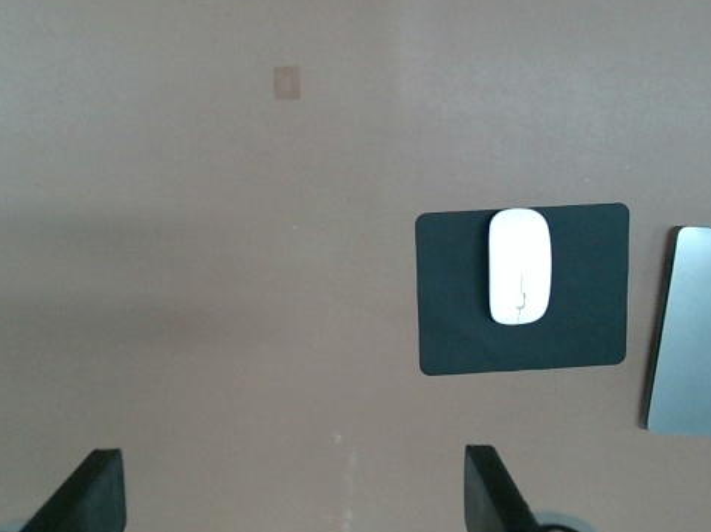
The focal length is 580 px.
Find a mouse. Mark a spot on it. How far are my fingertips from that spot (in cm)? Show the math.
Where the fingertips would meet: pixel (297, 457), depth ≈ 16.4 cm
Mouse: pixel (518, 232), depth ≈ 54.2 cm
Ahead = object depth - fingertip depth = 54.2 - 16.4 = 37.8 cm
Right of the fingertips ≈ 18.4 cm
Down from the fingertips ≈ -6.9 cm
Total distance = √(ahead² + right² + down²) = √(37.8² + 18.4² + (-6.9)²) = 42.6 cm
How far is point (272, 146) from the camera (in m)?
0.54
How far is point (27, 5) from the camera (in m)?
0.52
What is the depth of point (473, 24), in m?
0.53
